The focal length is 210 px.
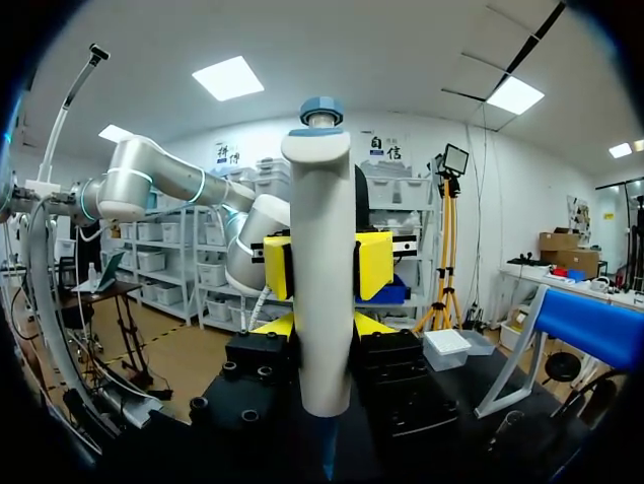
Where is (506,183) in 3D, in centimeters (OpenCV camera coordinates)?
(247.9, -77.2, 198.9)

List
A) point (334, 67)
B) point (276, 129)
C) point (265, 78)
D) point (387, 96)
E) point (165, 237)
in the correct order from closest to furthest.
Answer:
1. point (334, 67)
2. point (265, 78)
3. point (387, 96)
4. point (165, 237)
5. point (276, 129)

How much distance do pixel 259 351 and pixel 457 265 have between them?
8.552ft

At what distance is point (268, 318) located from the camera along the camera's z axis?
192.4 cm

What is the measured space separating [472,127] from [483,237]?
4.915 ft

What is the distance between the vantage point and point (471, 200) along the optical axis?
6.826 feet

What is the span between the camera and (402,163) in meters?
2.19

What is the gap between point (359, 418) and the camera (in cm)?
30.6

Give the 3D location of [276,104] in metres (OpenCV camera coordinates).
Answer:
(-0.554, -1.640, 2.130)

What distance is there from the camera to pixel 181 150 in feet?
8.63

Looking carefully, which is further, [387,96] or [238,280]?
[387,96]

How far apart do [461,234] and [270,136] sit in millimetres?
2627

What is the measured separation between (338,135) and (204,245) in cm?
231.6

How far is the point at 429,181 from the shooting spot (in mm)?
1654

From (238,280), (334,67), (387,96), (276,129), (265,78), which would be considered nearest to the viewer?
(238,280)

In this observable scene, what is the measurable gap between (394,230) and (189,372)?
6.721ft

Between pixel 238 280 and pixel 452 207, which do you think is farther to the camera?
pixel 452 207

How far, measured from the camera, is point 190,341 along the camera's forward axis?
1.70m

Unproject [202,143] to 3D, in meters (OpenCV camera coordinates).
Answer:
(-1.783, -1.441, 2.565)

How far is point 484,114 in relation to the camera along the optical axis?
1722 mm

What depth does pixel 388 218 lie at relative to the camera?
2025mm

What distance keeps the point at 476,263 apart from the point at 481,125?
1884 millimetres

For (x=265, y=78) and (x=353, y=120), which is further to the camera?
(x=353, y=120)
